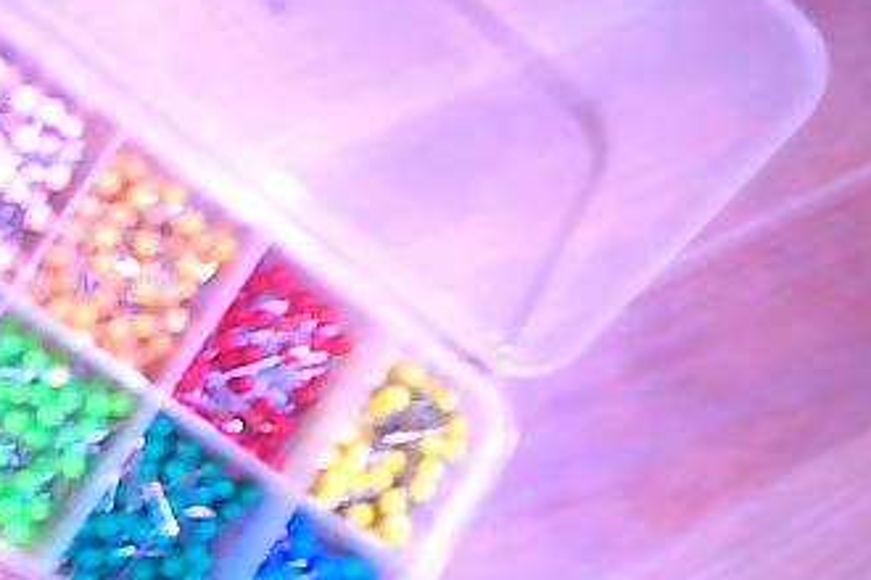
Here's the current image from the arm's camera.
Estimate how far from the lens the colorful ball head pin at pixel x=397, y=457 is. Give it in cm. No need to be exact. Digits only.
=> 19
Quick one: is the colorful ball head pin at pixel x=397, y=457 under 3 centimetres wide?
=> yes
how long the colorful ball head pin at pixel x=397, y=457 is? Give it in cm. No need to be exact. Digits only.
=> 3
